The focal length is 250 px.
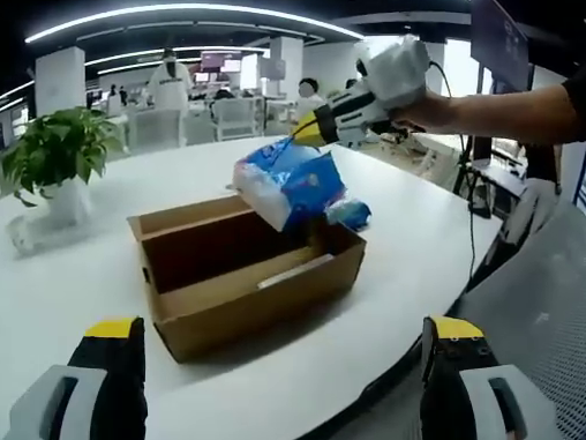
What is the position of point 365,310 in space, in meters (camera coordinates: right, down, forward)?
(0.109, 0.134, 0.339)

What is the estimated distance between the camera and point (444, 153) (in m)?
1.937

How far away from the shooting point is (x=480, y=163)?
770mm

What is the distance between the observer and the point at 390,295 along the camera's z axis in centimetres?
36.7

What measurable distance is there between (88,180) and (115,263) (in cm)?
19.7

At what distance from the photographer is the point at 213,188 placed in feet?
2.194

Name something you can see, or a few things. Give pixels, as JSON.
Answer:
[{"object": "bare forearm", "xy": [501, 116]}]

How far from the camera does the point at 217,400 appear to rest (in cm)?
20.8

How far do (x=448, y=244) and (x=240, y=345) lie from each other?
1.637ft

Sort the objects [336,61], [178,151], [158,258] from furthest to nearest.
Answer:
[336,61]
[178,151]
[158,258]

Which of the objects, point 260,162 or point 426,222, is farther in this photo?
point 426,222

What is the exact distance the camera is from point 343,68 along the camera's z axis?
17.797ft

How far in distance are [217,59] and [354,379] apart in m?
3.722

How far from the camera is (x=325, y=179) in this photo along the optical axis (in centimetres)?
28.7

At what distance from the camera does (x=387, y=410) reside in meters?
0.204

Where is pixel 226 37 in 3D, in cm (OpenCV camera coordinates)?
(-174.4, -497.5, 514.3)

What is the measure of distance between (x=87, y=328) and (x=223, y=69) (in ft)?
11.890

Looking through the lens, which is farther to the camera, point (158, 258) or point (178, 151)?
point (178, 151)
